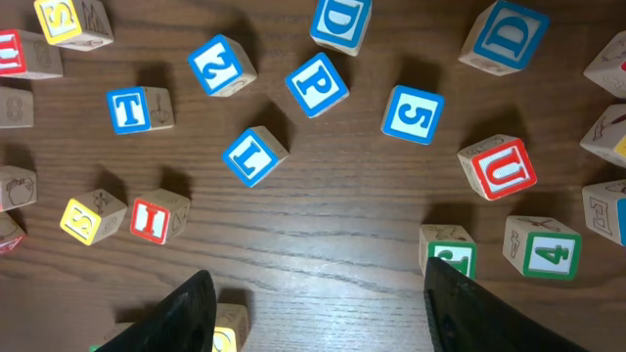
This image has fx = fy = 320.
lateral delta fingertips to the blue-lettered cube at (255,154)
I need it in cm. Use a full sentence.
The left-right offset of the blue-lettered cube at (255,154) with respect to the end effector is 3.7 centimetres left.
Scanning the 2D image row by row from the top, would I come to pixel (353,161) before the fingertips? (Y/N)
Y.
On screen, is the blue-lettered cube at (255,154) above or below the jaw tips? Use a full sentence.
In the image, the blue-lettered cube at (255,154) is above the jaw tips.
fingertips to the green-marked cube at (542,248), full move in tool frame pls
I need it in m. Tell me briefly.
Go 0.143 metres right, 0.051 metres down and 0.087 metres forward.
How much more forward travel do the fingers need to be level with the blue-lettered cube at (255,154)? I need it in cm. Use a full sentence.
The approach depth from the fingertips to the blue-lettered cube at (255,154) is about 12.7 centimetres.
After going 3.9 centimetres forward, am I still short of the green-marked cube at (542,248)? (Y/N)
Y
